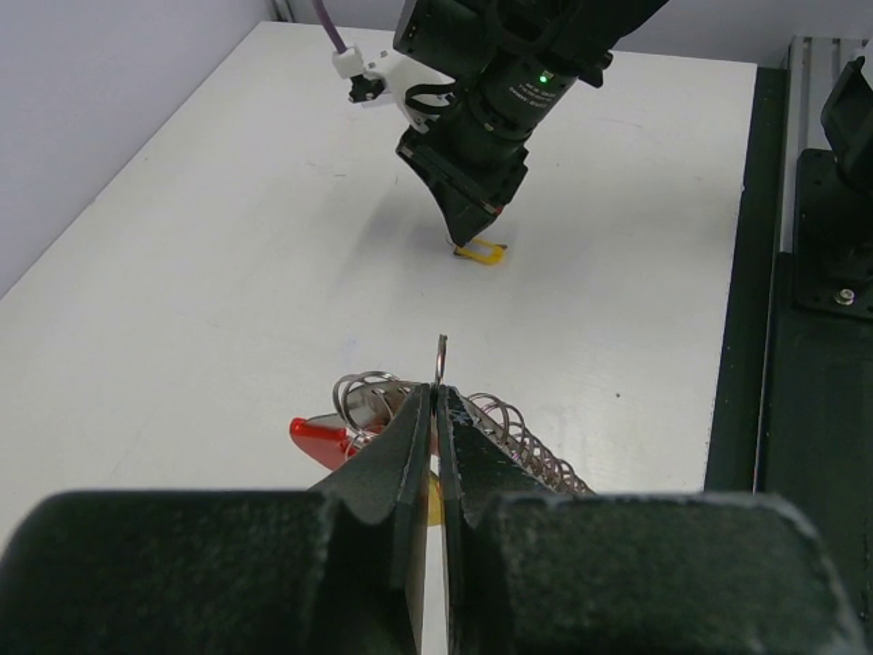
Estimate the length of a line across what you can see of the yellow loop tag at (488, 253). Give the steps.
Real size ≈ 3.9 cm
Endpoints: (465, 247), (503, 257)
Apparent size = √((503 - 465)² + (257 - 247)²) = 39 px
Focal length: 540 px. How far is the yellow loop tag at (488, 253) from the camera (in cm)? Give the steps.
Distance = focal length · real size / apparent size = 540 · 3.9 / 39 = 54.0 cm
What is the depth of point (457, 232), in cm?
48.7
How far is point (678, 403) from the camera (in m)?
0.417
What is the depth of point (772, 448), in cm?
39.1
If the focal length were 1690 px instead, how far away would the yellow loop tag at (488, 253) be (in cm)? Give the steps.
Distance = focal length · real size / apparent size = 1690 · 3.9 / 39 = 169.0 cm
